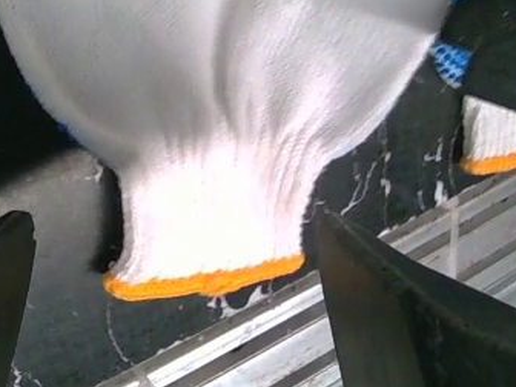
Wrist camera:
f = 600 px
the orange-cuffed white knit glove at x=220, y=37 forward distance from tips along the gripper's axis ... 0.05 metres
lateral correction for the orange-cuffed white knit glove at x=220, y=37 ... right
